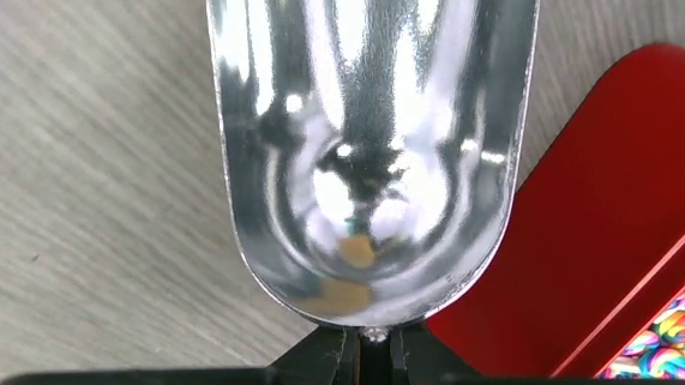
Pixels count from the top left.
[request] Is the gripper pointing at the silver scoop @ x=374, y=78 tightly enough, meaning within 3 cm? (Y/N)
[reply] N
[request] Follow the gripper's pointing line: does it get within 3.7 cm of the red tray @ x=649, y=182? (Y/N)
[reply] N
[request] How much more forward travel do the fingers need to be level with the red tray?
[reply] Roughly 0.6 cm
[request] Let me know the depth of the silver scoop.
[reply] Roughly 10.4 cm
